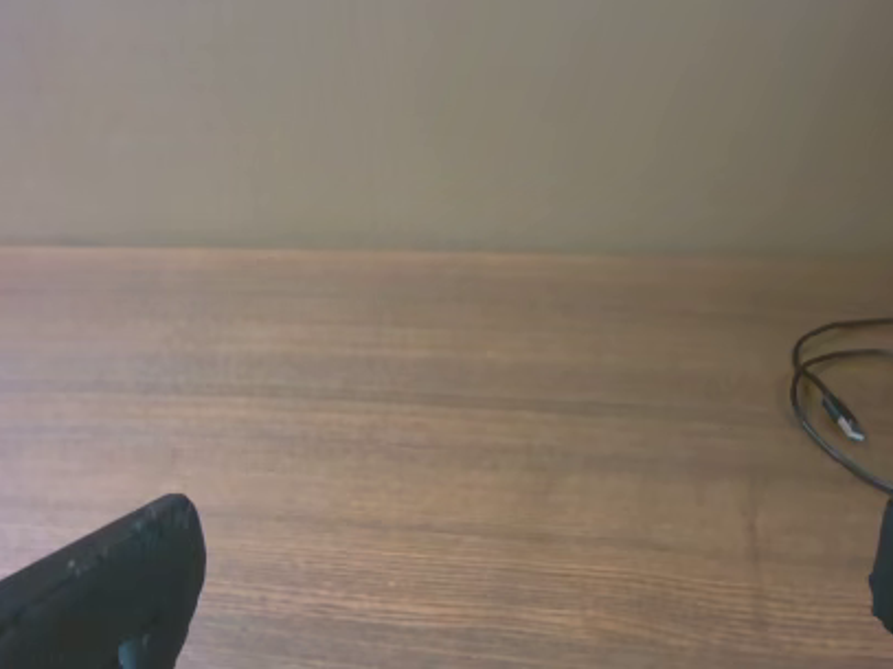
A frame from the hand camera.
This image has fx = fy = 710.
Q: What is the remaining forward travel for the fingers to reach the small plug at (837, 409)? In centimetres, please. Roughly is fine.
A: 28cm
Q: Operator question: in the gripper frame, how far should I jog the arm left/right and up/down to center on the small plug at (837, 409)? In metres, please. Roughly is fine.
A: 0.17m right, then 0.18m down
